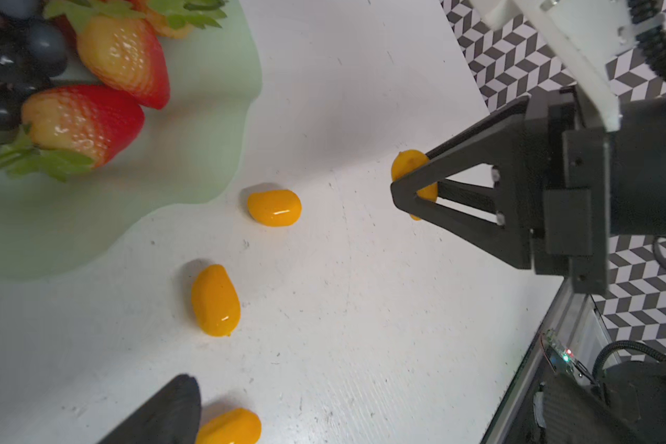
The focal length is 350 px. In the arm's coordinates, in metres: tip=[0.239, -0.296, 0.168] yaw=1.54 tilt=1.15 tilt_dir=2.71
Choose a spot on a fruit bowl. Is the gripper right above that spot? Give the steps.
Fruit bowl: pixel (23, 229)
Where the gripper would land: (178, 393)
Error right in the picture ≈ -0.086 m
Error up in the picture ≈ 0.051 m
Picture right, in the arm's axes = (cos(yaw), sin(yaw)) = (cos(1.54), sin(1.54)) = (0.031, 1.000)
Picture up, in the arm's axes = (-sin(yaw), cos(yaw)) = (-1.000, 0.031)
Move = error right × picture right + error up × picture up = -0.086 × (0.031, 1.000) + 0.051 × (-1.000, 0.031) = (-0.054, -0.084) m
Target = tip + move = (0.239, -0.296) + (-0.054, -0.084) = (0.185, -0.380) m
Distance to move = √((-0.054)² + (-0.084)²) = 0.100 m
Lined up (within 0.02 m)? 0.100 ≥ 0.02, so no
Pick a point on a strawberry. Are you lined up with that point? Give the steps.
Strawberry: pixel (82, 121)
Where the gripper would land: (178, 393)
Error right in the picture ≈ -0.082 m
Error up in the picture ≈ 0.104 m
Picture right, in the arm's axes = (cos(yaw), sin(yaw)) = (cos(1.54), sin(1.54)) = (0.031, 1.000)
Picture up, in the arm's axes = (-sin(yaw), cos(yaw)) = (-1.000, 0.031)
Move = error right × picture right + error up × picture up = -0.082 × (0.031, 1.000) + 0.104 × (-1.000, 0.031) = (-0.107, -0.079) m
Target = tip + move = (0.239, -0.296) + (-0.107, -0.079) = (0.132, -0.375) m
Distance to move = √((-0.107)² + (-0.079)²) = 0.133 m
Lined up (within 0.02 m)? 0.133 ≥ 0.02, so no
